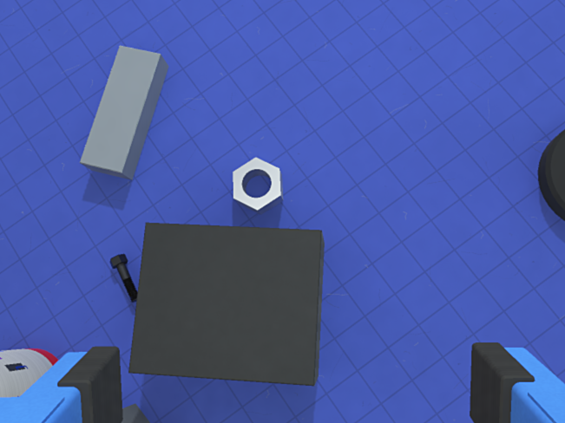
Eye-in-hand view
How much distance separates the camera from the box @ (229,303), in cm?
38.0 cm, roughly.

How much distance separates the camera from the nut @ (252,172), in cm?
45.4 cm, roughly.

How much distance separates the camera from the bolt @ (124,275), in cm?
45.2 cm, roughly.

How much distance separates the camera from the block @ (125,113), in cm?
46.5 cm, roughly.

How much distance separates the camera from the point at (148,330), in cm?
38.2 cm, roughly.

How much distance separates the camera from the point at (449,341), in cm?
42.5 cm, roughly.

